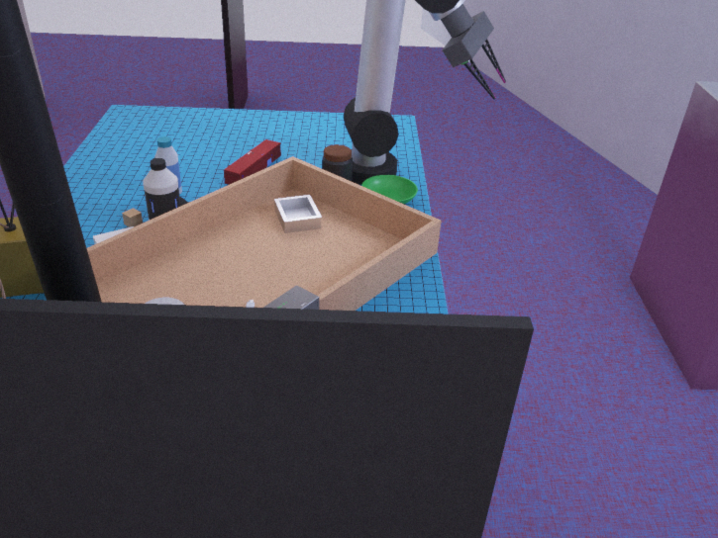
Is the bottle at (160, 189) or is the bowl at (392, 187) the farther one from the camera?
Answer:
the bowl
Is the point at (330, 181) or is the point at (51, 465) the farther one from the camera?
Answer:
the point at (330, 181)
Is the point at (231, 148) or is the cube at (132, 218) the farther one from the camera?
Answer:
the point at (231, 148)
